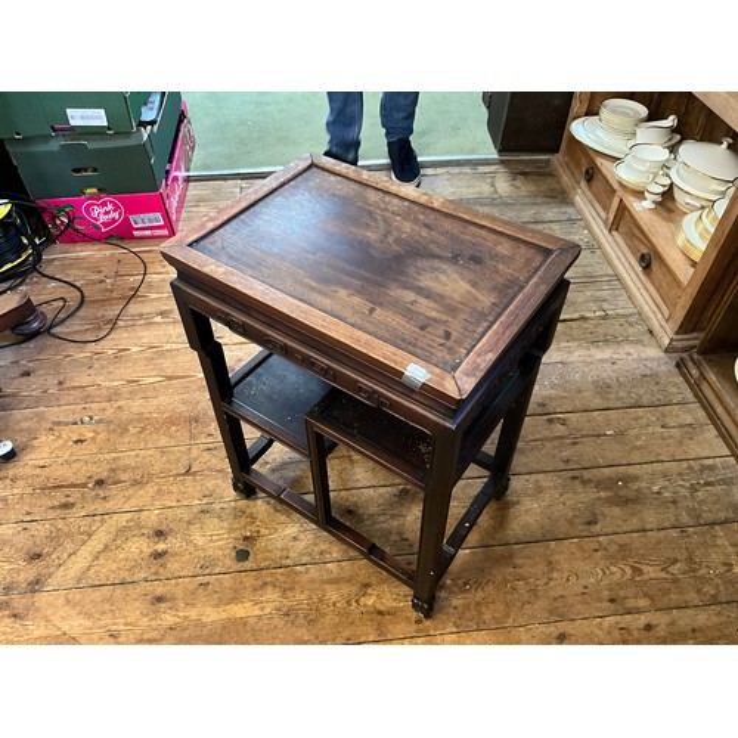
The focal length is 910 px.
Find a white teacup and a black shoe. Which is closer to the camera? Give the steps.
White teacup: pixel (648, 157), depth ≈ 233.5 cm
Black shoe: pixel (403, 163), depth ≈ 268.2 cm
Comparison: 233.5 < 268.2
Closer to the camera: white teacup
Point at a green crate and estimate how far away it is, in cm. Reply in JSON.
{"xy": [98, 158], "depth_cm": 235.8}
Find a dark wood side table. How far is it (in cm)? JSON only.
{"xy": [371, 338], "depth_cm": 149.6}
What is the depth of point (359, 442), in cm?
162.6
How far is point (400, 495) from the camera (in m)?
1.957
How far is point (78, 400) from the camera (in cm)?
212.8
